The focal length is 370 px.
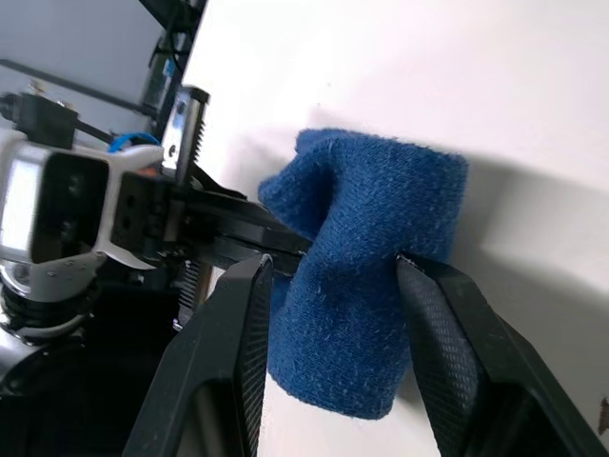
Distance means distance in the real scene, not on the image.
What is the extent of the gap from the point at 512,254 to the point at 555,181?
0.022 m

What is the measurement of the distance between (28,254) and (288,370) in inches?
3.80

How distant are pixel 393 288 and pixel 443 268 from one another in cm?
2.1

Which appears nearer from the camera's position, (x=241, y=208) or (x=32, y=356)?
(x=241, y=208)

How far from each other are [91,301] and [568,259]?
1.085 ft

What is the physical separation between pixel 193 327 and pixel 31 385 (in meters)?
0.308

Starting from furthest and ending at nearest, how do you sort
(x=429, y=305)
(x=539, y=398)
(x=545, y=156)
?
(x=545, y=156) → (x=429, y=305) → (x=539, y=398)

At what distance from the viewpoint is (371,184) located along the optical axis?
0.101m

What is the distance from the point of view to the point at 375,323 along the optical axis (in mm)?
103

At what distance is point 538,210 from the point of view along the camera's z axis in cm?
9.8

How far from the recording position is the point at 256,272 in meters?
0.082

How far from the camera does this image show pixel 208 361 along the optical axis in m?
0.060

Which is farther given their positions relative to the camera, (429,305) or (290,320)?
(290,320)

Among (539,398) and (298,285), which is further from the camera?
(298,285)

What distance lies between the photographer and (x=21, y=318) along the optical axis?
27.7 cm

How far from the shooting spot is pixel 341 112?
7.30 inches

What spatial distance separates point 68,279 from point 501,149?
11.65 inches

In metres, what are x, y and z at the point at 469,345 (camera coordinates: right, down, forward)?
(0.028, 0.020, 0.062)

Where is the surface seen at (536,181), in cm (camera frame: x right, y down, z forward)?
(6.3, -1.3, 10.0)

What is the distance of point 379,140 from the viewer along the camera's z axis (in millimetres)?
102

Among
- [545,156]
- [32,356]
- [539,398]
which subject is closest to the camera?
[539,398]

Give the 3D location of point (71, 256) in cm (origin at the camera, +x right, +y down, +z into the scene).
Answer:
(-9.1, 1.1, 14.5)

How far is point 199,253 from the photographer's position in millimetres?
173
